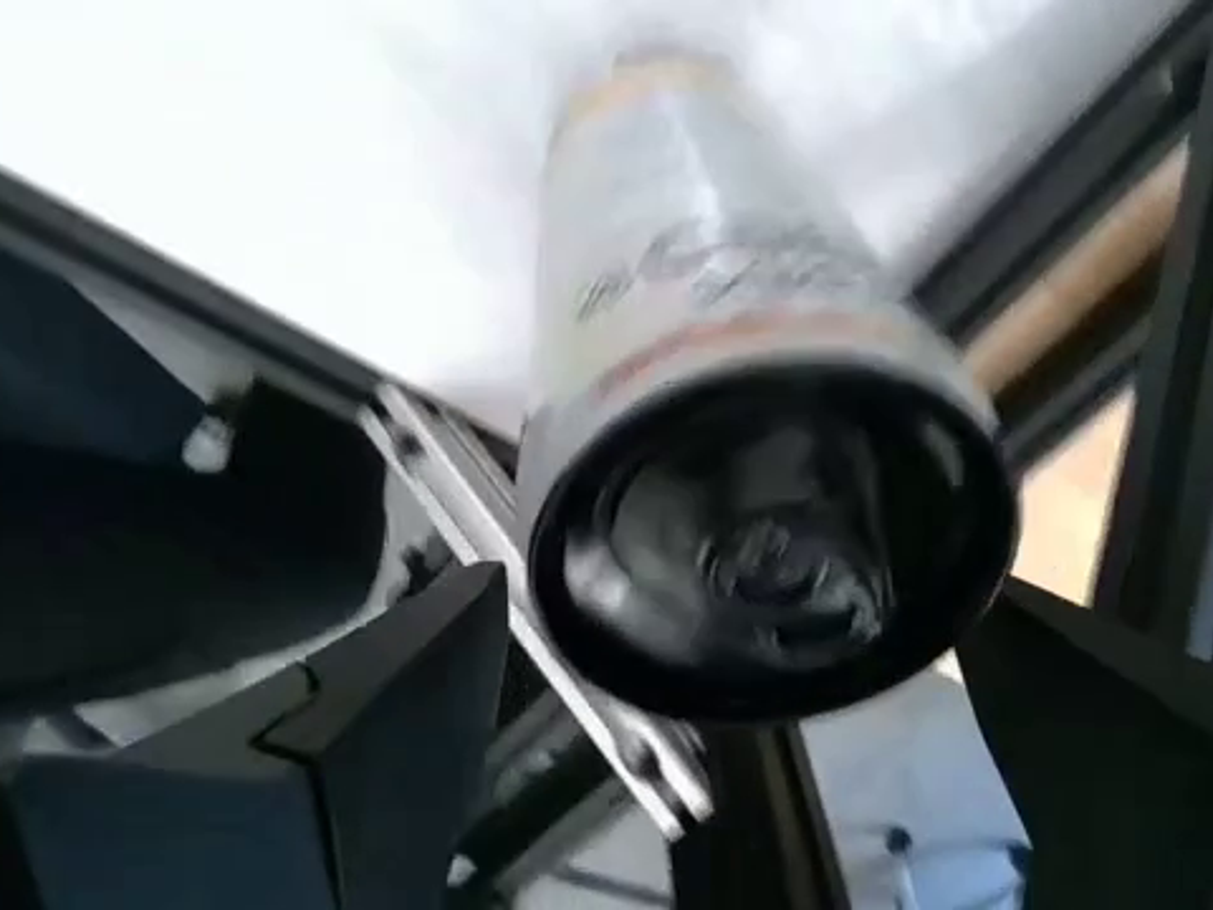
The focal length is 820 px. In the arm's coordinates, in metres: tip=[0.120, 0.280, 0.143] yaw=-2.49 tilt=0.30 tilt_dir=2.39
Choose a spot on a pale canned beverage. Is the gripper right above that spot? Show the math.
Pale canned beverage: pixel (764, 489)
Where the gripper would land: (737, 600)
Offset right in the image ≈ 0.001 m
Offset up in the image ≈ 0.022 m
Image right, in the arm's axes = (cos(yaw), sin(yaw)) = (cos(-2.49), sin(-2.49)) = (-0.795, -0.606)
Image up, in the arm's axes = (-sin(yaw), cos(yaw)) = (0.606, -0.795)
Move = offset right × image right + offset up × image up = 0.001 × (-0.795, -0.606) + 0.022 × (0.606, -0.795) = (0.013, -0.018) m
New position = tip + move = (0.120, 0.280) + (0.013, -0.018) = (0.133, 0.262) m
Distance to move = √(0.013² + (-0.018)²) = 0.022 m
Lined up (within 0.02 m)? 0.022 ≥ 0.02, so no
